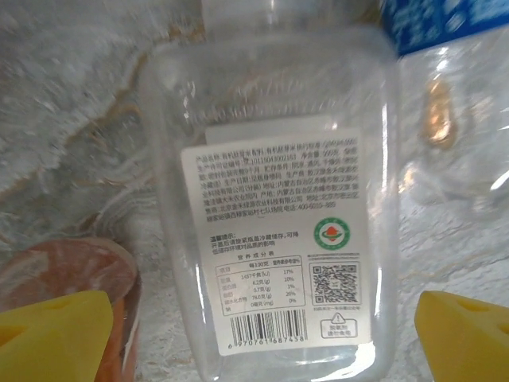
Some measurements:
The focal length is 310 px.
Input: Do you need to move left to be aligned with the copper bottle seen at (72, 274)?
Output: Yep.
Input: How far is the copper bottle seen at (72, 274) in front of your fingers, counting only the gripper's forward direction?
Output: 35 mm.
